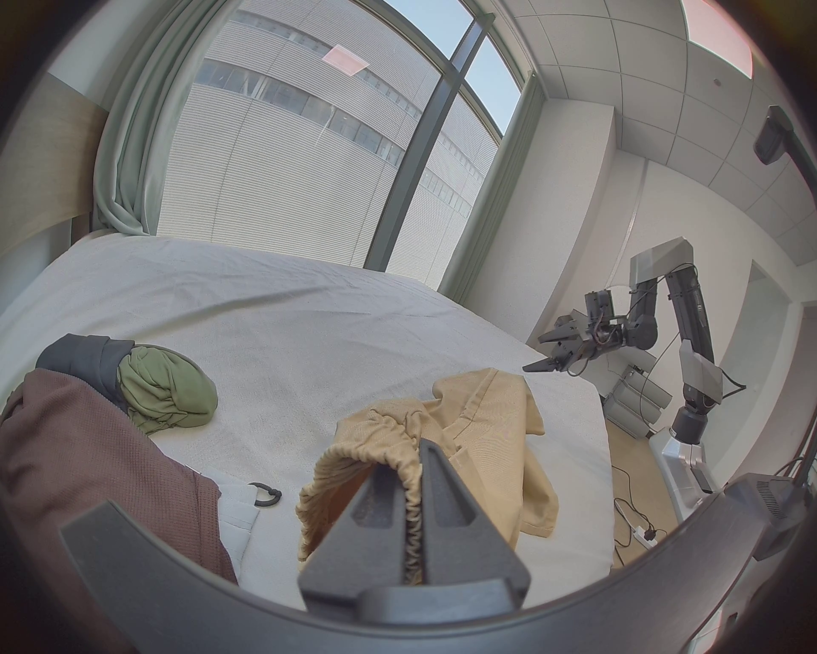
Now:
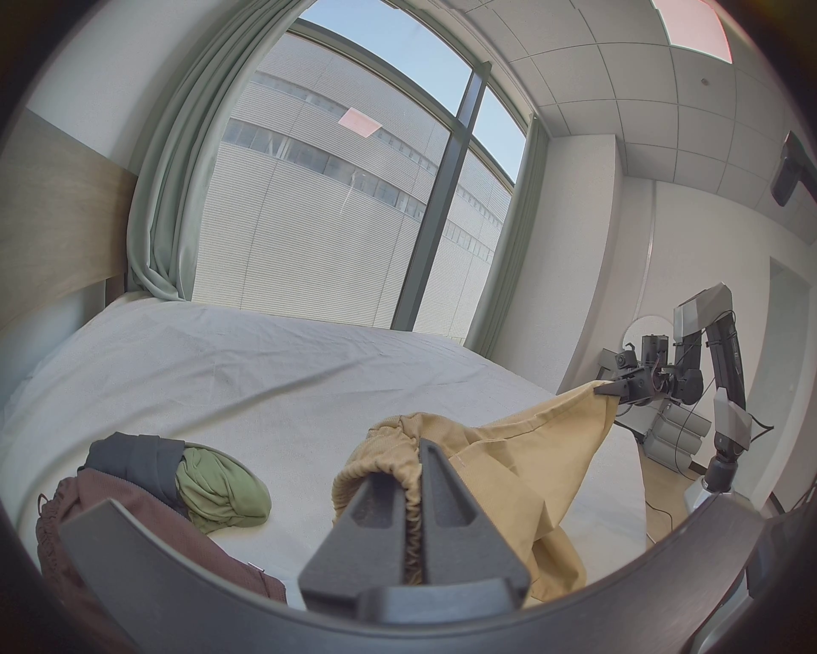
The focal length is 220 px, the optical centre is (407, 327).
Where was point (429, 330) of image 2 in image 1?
[403, 273]
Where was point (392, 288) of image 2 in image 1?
[367, 226]
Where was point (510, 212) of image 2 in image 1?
[494, 166]
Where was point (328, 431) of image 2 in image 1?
[288, 341]
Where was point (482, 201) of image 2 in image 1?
[465, 151]
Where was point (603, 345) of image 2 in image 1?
[574, 305]
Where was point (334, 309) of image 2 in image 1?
[305, 244]
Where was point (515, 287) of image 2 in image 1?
[493, 239]
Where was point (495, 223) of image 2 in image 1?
[476, 176]
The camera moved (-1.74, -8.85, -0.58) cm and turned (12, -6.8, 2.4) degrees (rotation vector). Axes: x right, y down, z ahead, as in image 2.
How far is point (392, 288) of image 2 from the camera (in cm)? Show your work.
Same point in image 1: (367, 226)
Lens distortion: small
With the camera's turn undone = (367, 226) rotated by (-12, 6.8, -2.4) degrees = (392, 280)
Shift in y = 280 − 288 = -8 px, too small to triangulate
Depth by eye ≈ 154.6 cm
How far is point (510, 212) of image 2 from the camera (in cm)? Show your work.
Same point in image 1: (494, 166)
Lens distortion: too large to triangulate
Depth by eye ≈ 177.2 cm
